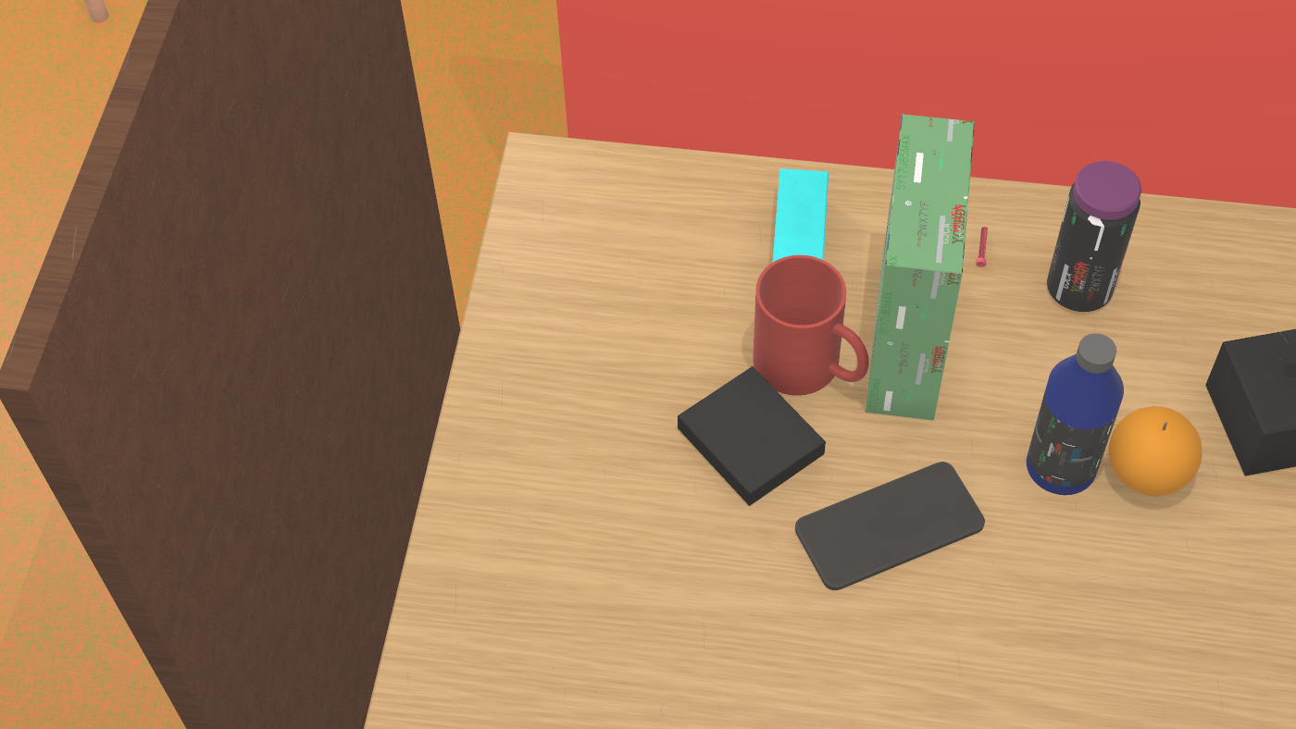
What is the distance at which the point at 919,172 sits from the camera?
1.569 m

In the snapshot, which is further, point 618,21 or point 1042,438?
point 618,21

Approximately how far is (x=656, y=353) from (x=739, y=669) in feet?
1.057

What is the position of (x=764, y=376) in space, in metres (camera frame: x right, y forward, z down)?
(0.105, 1.713, 0.011)

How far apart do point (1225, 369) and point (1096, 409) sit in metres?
0.184

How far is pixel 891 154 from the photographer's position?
2.293 meters

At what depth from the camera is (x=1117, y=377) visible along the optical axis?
60.92 inches

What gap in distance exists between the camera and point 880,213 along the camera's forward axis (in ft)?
5.993

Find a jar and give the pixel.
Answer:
[1094,236]

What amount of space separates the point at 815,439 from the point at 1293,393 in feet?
1.339

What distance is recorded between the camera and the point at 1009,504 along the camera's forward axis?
5.399 ft

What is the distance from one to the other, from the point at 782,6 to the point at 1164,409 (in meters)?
0.720

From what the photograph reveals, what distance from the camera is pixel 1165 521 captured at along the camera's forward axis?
1.633 metres

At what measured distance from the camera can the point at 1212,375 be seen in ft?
5.537

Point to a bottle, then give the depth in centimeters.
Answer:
[1076,418], 155.0 centimeters

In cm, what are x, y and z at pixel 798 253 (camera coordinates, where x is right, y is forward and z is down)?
(13.8, 174.6, -10.2)

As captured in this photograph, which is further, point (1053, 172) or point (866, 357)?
point (1053, 172)

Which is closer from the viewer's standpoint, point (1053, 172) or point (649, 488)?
point (649, 488)

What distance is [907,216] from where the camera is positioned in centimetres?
154.4
